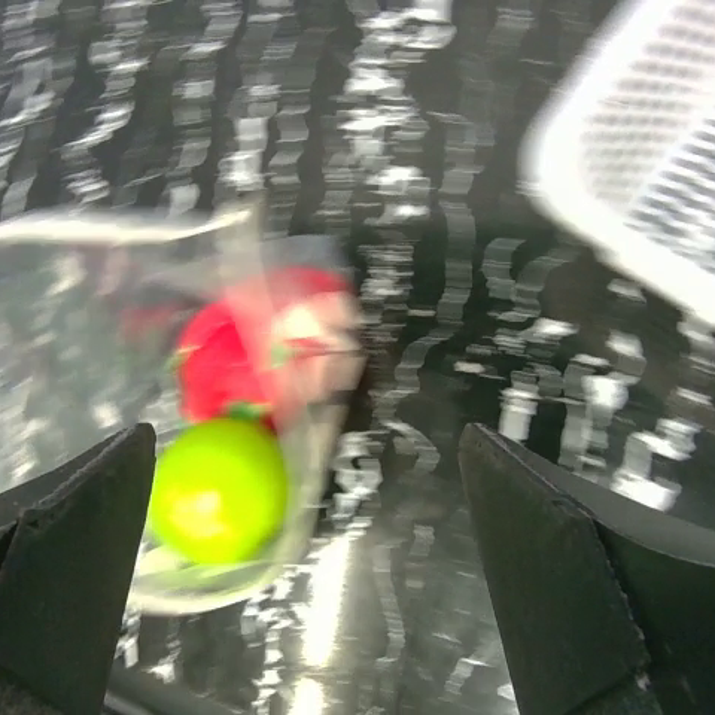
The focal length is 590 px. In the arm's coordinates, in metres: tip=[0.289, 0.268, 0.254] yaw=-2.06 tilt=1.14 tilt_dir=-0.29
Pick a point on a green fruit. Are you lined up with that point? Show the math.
Green fruit: at (218, 489)
Going straight down, the gripper lands at: (463, 474)
Offset right in the picture ≈ -0.103 m
Offset up in the picture ≈ -0.008 m
Picture right, in the arm's axes = (cos(yaw), sin(yaw)) = (cos(-2.06), sin(-2.06)) = (-0.470, -0.883)
Picture up, in the arm's axes = (-sin(yaw), cos(yaw)) = (0.883, -0.470)
Move = offset right · picture right + offset up · picture up = -0.103 · (-0.470, -0.883) + (-0.008) · (0.883, -0.470) = (0.041, 0.095) m
Target = tip + move = (0.289, 0.268) + (0.041, 0.095) = (0.330, 0.363) m
Distance to move = √(0.041² + 0.095²) = 0.103 m
Lined up (within 0.02 m)? 0.103 ≥ 0.02, so no
